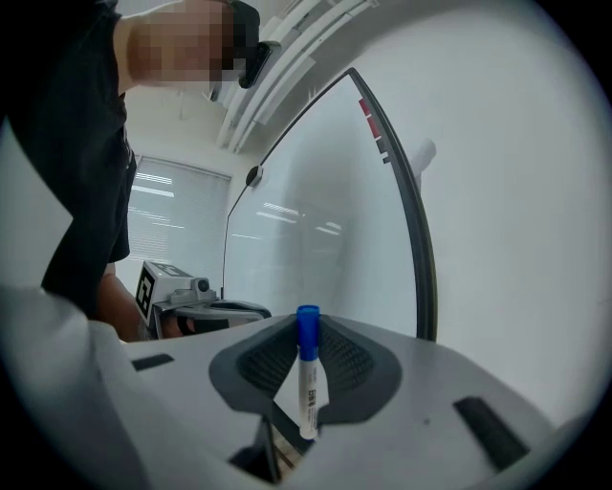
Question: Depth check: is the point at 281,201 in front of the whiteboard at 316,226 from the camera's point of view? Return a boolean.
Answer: false

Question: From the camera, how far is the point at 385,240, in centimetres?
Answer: 15.9 cm

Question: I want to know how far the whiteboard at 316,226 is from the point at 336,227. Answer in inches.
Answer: 1.8 in

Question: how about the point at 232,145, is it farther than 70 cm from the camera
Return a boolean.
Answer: true

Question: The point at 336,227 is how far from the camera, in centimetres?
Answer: 22.2 cm

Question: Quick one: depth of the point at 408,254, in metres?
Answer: 0.136 m

